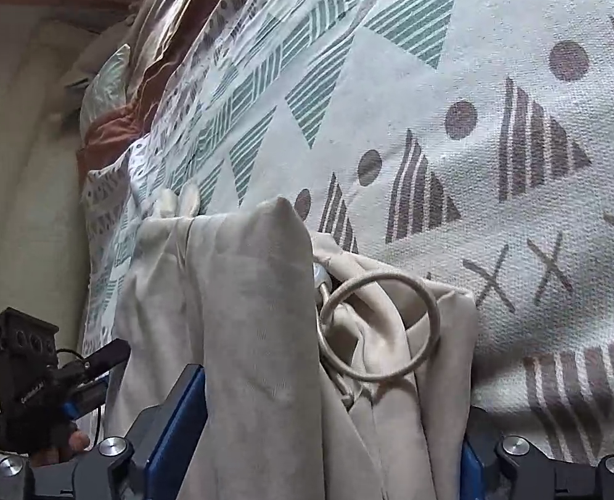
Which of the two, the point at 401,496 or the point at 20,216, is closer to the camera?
the point at 401,496

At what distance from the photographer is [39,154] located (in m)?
1.210

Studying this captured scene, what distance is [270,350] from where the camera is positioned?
0.103 meters

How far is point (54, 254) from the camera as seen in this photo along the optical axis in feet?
3.699

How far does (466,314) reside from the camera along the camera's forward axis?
0.101 m

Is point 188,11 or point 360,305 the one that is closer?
point 360,305

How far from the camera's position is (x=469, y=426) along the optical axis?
0.090m

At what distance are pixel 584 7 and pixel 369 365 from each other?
13.9cm

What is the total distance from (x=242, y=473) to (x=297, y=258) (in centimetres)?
6.4

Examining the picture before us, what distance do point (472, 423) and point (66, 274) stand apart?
1.340 m

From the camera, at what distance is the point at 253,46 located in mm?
337

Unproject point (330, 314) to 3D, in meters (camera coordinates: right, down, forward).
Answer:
(0.007, 0.019, 0.116)

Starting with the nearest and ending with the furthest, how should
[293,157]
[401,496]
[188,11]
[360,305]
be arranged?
[401,496], [360,305], [293,157], [188,11]

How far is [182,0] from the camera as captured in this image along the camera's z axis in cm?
61.1

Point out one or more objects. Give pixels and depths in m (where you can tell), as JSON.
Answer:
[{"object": "cloth", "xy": [267, 412], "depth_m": 0.099}, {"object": "round beige ring", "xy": [378, 328]}]

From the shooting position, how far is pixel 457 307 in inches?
4.03

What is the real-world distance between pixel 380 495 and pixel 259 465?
0.114 feet

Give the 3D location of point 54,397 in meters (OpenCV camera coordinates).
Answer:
(-0.197, 0.110, 0.241)
